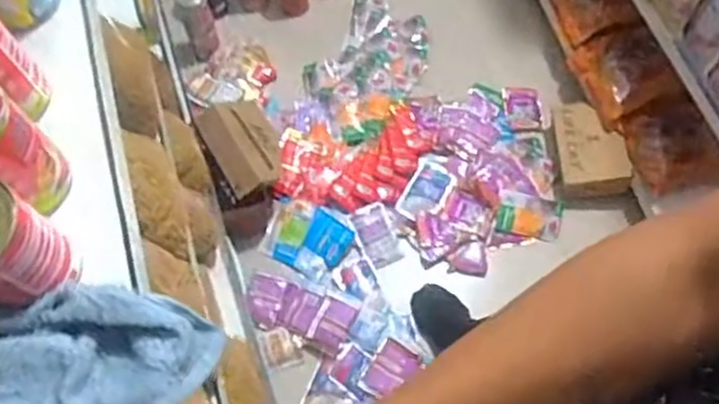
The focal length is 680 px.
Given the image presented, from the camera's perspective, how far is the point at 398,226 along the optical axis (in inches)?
59.76

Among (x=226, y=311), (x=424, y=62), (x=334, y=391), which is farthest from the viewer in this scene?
(x=424, y=62)

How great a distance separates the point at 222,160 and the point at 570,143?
75.9 centimetres

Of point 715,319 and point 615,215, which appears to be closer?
point 715,319

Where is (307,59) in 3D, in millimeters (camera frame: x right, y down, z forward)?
(-136, -372, 1768)

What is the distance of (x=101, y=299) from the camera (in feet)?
1.63

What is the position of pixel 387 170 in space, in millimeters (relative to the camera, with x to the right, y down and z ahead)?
(65, -73, 1561)

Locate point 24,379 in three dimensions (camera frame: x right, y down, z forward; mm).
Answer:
(-243, 129, 491)

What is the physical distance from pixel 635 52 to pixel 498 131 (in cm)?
33.6

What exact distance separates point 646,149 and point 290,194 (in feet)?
2.55

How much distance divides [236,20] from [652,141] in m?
1.02

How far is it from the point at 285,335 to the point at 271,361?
0.215 feet

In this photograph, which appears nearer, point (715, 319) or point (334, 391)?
point (715, 319)

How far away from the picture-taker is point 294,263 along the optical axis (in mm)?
1502

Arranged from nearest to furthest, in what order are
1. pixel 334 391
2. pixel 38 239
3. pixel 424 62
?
pixel 38 239 → pixel 334 391 → pixel 424 62

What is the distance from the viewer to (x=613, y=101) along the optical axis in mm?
1480

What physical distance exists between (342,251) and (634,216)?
662 mm

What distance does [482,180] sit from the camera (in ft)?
5.04

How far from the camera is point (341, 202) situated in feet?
5.01

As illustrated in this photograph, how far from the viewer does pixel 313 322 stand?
1415mm

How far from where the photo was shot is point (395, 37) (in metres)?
1.72

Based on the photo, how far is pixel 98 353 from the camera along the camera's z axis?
1.684 feet

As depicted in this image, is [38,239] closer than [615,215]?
Yes
